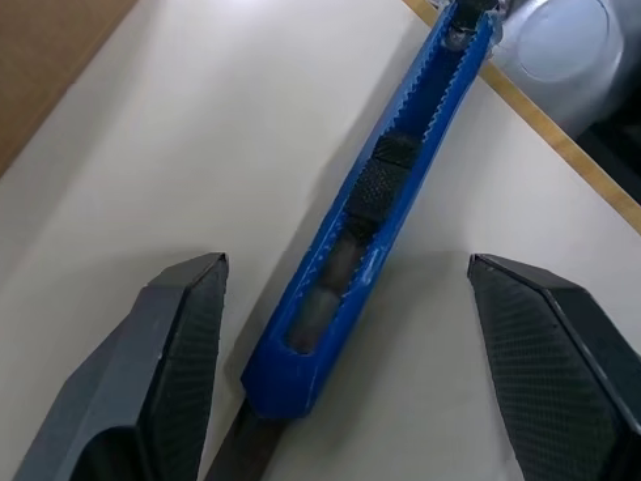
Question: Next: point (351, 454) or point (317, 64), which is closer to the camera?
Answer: Point (351, 454).

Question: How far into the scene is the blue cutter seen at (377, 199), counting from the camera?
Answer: 3.9 inches.

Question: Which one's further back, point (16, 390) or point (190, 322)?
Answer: Point (16, 390).

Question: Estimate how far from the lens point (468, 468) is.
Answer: 3.6 inches.

